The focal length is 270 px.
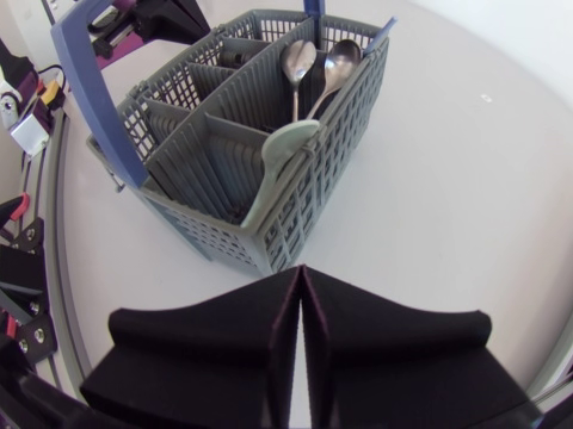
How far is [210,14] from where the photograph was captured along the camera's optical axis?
53.0 cm

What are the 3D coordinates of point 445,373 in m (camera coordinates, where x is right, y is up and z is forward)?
(0.027, -0.029, 0.036)

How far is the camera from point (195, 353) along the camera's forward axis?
4.1 cm

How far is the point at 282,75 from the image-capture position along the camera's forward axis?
208mm

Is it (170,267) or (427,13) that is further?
(427,13)

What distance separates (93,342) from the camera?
195 millimetres

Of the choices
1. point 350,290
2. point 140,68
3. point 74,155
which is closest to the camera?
point 350,290

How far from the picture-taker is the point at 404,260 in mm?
213

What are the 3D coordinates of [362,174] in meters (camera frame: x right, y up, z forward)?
(0.074, 0.039, 0.257)

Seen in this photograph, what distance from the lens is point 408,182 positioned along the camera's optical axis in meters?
0.248

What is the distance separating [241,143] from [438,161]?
0.213 meters

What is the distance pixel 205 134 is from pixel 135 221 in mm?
146

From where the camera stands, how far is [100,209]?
10.54 inches

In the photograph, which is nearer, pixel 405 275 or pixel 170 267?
pixel 405 275

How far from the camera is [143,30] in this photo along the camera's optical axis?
0.197m

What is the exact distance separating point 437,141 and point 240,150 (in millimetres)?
232

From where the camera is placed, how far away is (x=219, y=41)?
0.733ft

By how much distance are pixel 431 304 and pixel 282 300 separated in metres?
0.178

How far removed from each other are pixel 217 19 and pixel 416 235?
62.0 centimetres

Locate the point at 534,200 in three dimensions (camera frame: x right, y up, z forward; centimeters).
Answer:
(29.2, 1.2, 22.1)

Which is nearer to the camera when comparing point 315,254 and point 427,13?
point 315,254

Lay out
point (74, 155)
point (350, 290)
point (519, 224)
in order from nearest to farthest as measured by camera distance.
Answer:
1. point (350, 290)
2. point (519, 224)
3. point (74, 155)

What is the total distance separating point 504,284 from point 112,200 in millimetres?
421
